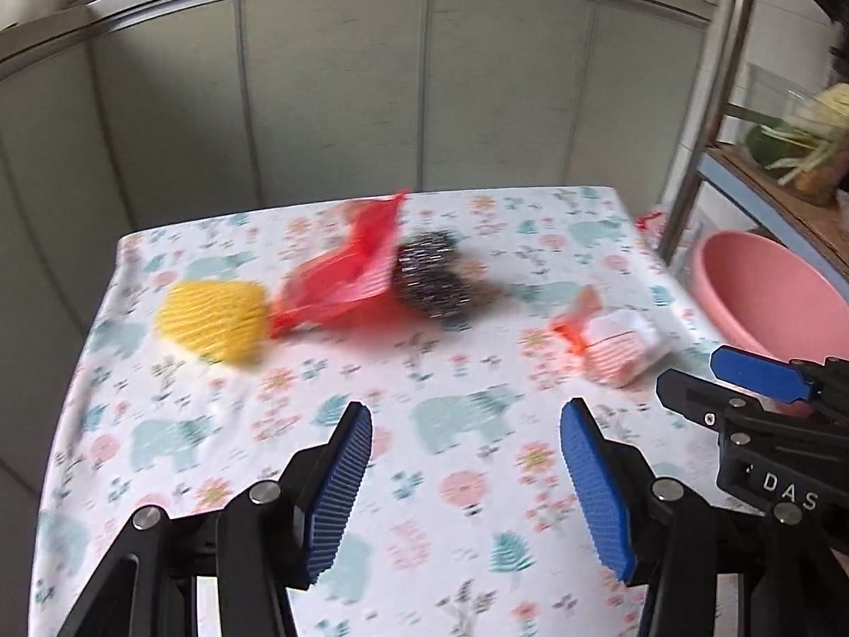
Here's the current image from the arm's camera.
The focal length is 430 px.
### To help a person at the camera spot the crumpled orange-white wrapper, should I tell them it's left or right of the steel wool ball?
right

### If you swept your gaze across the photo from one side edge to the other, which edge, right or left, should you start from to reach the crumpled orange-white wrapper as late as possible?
left

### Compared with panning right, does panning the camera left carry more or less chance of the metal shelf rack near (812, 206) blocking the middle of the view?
less

